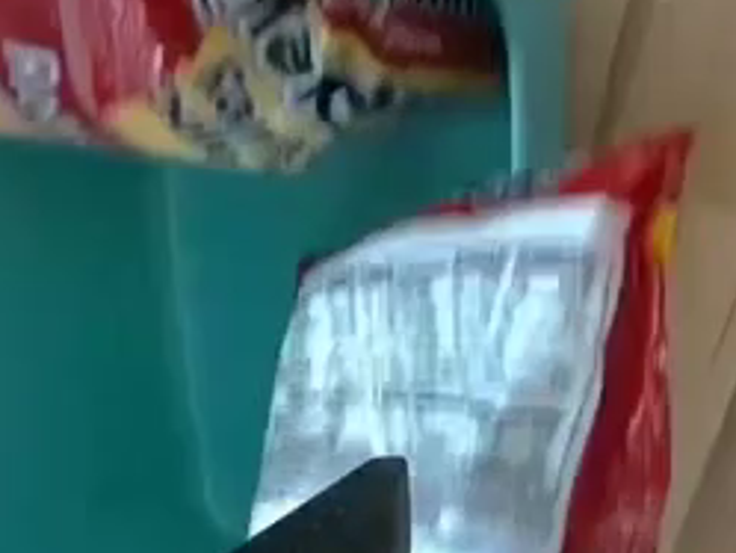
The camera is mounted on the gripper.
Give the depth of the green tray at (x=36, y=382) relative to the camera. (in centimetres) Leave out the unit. 25.1
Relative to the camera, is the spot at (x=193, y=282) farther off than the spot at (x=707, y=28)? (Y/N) Y.
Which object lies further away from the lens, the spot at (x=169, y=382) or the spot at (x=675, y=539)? spot at (x=169, y=382)
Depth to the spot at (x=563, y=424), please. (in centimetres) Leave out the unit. 12.4
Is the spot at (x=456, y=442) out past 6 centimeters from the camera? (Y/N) Y.
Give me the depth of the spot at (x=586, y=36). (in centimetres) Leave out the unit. 19.9
